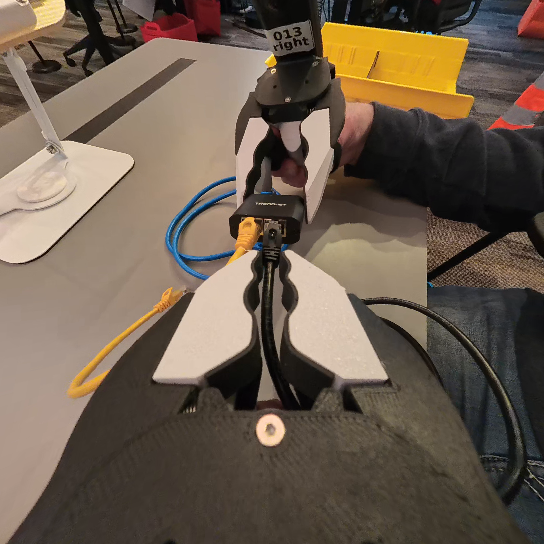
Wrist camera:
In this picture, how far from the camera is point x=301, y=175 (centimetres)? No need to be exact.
26 cm

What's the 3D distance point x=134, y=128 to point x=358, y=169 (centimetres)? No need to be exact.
42 cm

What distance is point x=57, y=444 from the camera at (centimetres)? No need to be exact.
19 cm

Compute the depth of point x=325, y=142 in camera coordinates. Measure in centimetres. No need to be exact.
19 cm

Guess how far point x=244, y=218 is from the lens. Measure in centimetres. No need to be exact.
17 cm

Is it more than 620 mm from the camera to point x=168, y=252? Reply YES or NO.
NO

